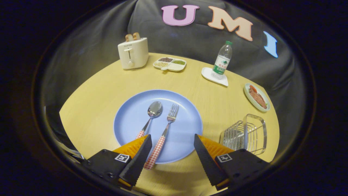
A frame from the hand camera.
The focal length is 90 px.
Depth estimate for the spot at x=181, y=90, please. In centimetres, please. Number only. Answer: 30.9
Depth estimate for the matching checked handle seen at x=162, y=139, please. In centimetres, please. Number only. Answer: 16.8
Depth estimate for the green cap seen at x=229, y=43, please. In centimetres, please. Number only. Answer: 24.5
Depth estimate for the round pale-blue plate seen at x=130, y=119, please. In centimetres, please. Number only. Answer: 20.0
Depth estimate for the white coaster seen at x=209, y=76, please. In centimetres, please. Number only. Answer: 40.2
